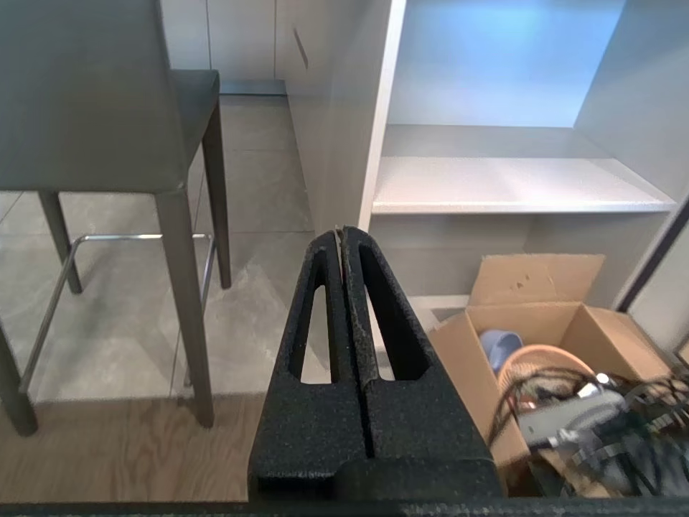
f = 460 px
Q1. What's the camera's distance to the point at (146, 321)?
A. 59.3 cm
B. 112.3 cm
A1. B

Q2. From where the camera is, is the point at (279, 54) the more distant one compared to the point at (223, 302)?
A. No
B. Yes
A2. B

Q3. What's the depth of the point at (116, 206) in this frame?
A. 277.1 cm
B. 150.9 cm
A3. B

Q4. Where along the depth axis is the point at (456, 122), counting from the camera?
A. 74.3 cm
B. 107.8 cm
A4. B

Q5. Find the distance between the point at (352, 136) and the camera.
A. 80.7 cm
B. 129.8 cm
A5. A

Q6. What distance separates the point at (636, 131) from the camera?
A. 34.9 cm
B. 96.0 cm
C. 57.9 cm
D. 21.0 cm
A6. B

